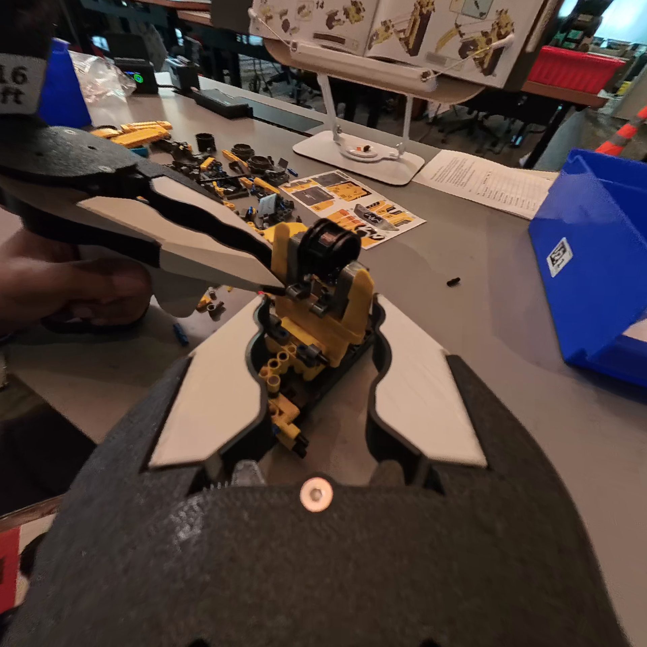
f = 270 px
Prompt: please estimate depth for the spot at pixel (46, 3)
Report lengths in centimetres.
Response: Approximately 11.8 centimetres

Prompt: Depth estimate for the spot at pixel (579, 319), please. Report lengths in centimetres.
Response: Approximately 24.4 centimetres

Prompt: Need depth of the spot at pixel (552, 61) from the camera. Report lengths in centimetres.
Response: Approximately 113.3 centimetres

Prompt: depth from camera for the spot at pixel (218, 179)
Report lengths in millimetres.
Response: Approximately 385 millimetres

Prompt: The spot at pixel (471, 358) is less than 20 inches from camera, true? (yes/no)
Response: Yes

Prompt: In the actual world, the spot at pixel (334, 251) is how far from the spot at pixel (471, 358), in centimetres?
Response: Approximately 18.2 centimetres

